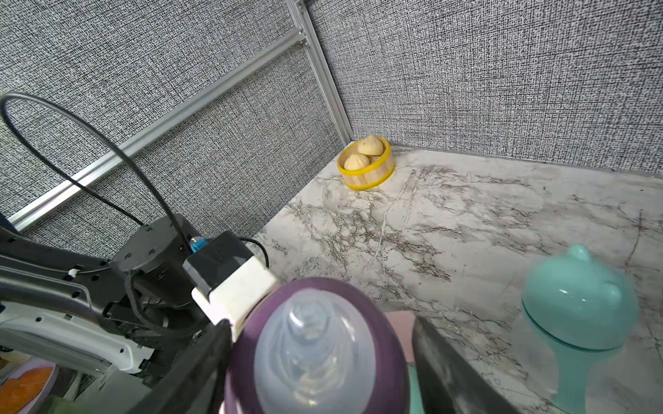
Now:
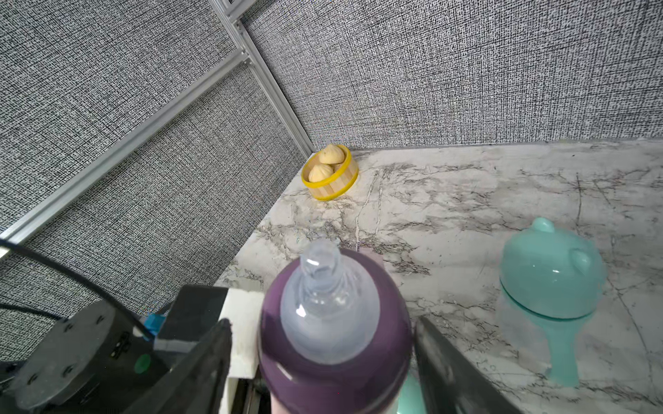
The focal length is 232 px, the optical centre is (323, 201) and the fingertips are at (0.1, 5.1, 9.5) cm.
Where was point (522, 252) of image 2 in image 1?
[551, 275]
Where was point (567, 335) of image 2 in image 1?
[583, 366]
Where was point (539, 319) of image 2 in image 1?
[557, 344]
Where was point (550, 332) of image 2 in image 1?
[566, 359]
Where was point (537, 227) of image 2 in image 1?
[573, 253]
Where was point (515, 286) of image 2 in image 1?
[537, 308]
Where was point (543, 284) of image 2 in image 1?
[566, 310]
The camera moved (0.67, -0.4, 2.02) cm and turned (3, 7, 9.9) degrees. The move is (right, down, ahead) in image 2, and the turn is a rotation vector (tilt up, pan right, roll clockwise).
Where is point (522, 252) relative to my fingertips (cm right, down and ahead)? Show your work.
Same point in image 1: (551, 275)
Lens distortion: small, but non-square pixels can throw off triangulation
Depth: about 20.7 cm
Right of the camera: about 17.9 cm
Down from the camera: about 4.3 cm
Offset = (right, down, depth) - fingertips = (17.9, 4.3, 20.7) - (0.1, 5.1, 9.5) = (17.8, -0.8, 11.2) cm
Between the fingers? no
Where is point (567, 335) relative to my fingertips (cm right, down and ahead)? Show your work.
Same point in image 1: (583, 366)
Lens distortion: small, but non-square pixels can throw off triangulation
Depth: about 19.9 cm
Right of the camera: about 21.0 cm
Down from the camera: about 10.8 cm
Offset = (right, down, depth) - fingertips = (21.0, 10.8, 19.9) - (0.1, 5.1, 9.5) = (20.9, 5.7, 10.4) cm
Between the fingers? no
